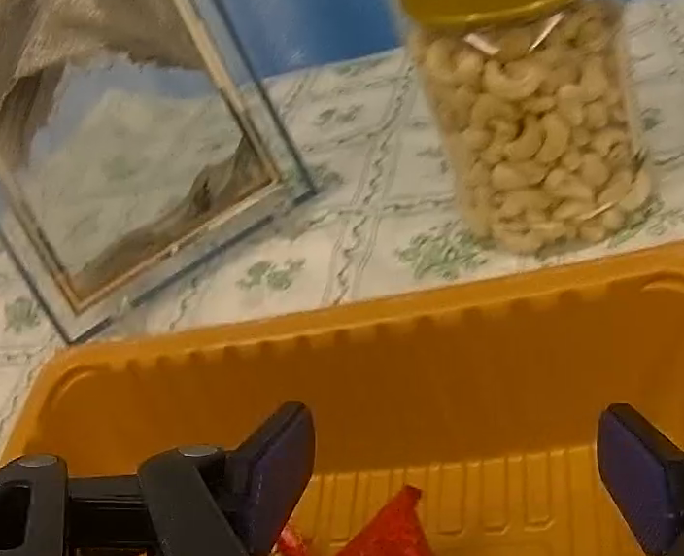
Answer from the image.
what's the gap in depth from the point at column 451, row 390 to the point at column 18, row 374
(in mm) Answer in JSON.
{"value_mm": 178}

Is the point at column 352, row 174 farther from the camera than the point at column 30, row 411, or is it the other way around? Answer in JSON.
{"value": "point at column 352, row 174"}

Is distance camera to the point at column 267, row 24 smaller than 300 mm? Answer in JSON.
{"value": false}

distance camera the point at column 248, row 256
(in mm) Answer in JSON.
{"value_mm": 425}

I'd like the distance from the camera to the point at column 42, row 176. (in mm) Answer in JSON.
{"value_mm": 378}

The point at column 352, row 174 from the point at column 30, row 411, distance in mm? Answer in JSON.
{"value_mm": 251}

